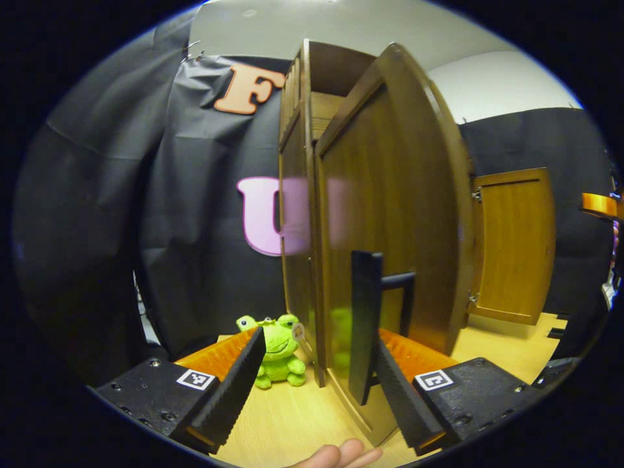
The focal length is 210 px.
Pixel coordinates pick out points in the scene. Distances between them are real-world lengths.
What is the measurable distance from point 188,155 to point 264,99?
41.2cm

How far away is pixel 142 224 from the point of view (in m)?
0.378

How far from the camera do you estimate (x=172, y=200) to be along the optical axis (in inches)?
17.79

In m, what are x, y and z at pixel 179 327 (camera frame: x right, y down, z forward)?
(-0.378, 0.298, 0.446)

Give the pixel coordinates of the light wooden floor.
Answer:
[506,355]

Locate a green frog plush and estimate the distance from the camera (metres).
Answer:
(278, 351), 0.360 metres

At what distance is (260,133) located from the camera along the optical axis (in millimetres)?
648

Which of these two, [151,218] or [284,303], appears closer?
[151,218]

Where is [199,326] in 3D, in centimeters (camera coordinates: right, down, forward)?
(-35.2, 32.6, 52.0)

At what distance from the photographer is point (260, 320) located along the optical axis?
2.204 ft

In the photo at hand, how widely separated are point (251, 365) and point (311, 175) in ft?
1.031

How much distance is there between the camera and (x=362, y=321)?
107 mm

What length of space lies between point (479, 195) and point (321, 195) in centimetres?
51.9

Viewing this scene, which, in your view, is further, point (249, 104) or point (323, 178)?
point (249, 104)

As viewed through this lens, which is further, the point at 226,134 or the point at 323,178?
the point at 226,134

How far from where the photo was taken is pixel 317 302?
1.118 feet

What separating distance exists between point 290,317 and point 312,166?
1.141 feet

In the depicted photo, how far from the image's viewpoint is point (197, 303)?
20.78 inches

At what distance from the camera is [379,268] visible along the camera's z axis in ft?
0.311
